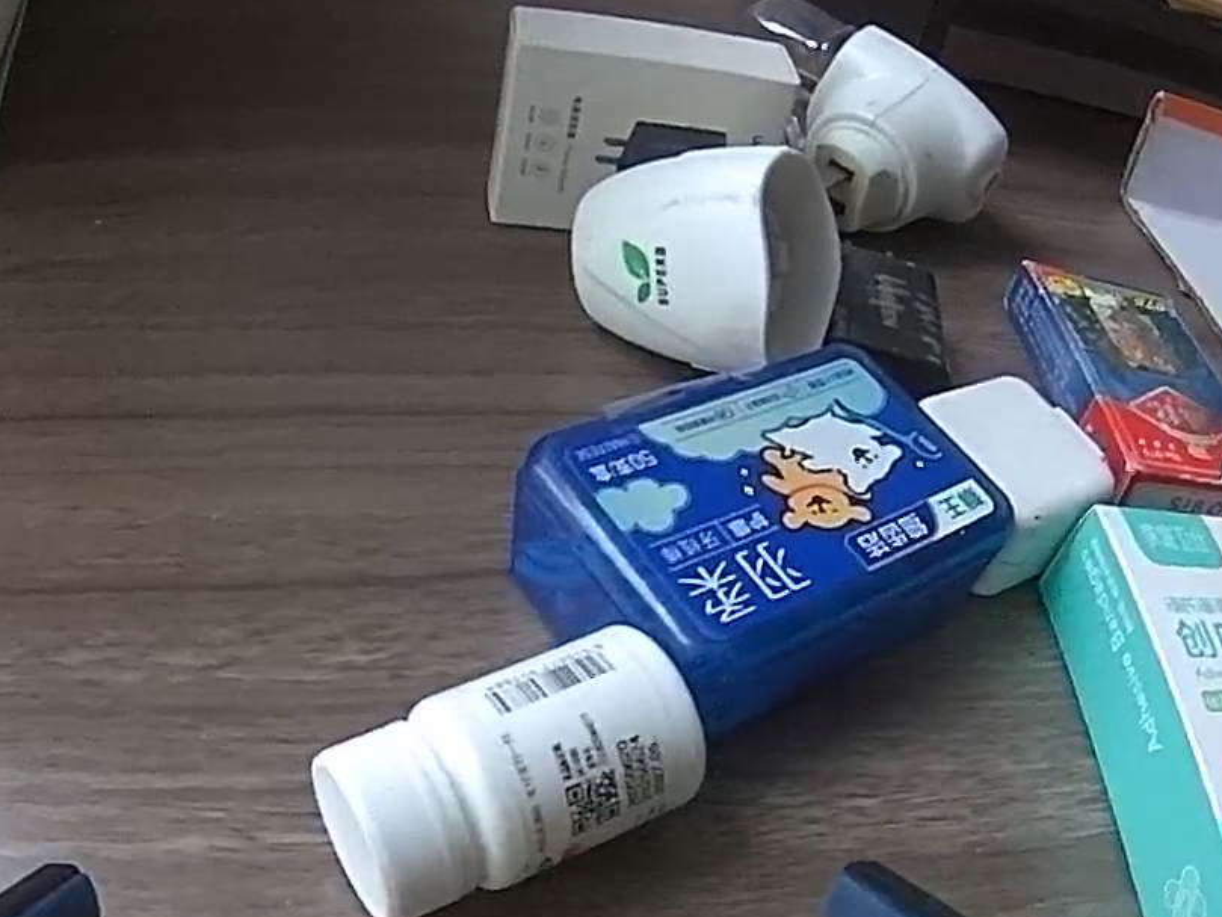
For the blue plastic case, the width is 6 centimeters.
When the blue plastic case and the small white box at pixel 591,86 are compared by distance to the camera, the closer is the blue plastic case.
